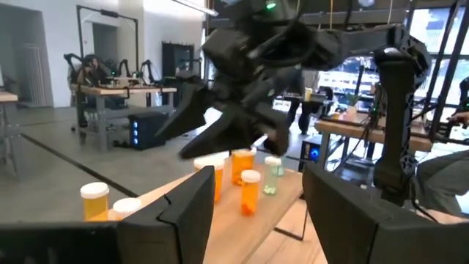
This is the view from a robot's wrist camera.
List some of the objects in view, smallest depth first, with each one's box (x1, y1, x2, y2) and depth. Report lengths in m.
wooden workbench: [139, 170, 303, 264]; 0.294 m
wooden workbench: [0, 92, 18, 102]; 1.997 m
wooden workbench: [71, 84, 177, 96]; 2.907 m
black computer tower: [128, 111, 169, 150]; 3.235 m

